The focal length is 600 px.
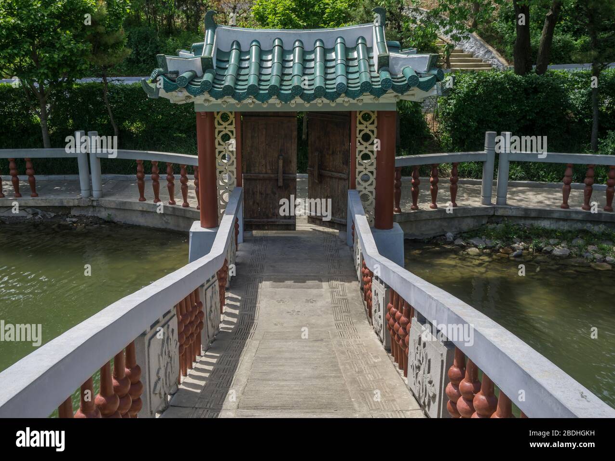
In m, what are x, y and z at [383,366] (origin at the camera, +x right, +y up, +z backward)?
(0.66, -1.18, -5.22)

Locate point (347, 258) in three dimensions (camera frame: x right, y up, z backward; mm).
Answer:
(581, -414, -8830)

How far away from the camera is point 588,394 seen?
2.38 m

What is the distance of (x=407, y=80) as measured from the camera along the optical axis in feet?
24.2

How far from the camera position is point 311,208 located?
10352 mm

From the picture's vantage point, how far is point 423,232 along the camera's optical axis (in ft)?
39.1

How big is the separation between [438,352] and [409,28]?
45.9 ft

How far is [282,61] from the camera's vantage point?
8.51m

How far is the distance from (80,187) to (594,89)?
1250 centimetres

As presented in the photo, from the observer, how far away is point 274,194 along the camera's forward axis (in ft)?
32.3

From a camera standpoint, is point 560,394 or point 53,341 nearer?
point 560,394

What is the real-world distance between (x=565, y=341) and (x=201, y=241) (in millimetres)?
5113

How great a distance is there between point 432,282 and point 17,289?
649 cm

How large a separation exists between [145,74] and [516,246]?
16533 millimetres

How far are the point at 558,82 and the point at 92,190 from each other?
12.0 meters

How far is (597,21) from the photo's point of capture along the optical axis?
48.2 feet

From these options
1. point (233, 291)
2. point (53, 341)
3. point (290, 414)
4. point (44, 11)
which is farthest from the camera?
point (44, 11)

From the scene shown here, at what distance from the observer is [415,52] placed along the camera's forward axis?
8435 mm

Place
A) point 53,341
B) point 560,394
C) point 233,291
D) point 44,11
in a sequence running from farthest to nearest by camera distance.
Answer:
point 44,11 → point 233,291 → point 53,341 → point 560,394

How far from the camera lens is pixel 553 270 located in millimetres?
10344

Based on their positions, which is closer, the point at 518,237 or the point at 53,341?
the point at 53,341

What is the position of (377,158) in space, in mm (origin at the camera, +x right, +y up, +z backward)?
(1024, 1056, -8808)
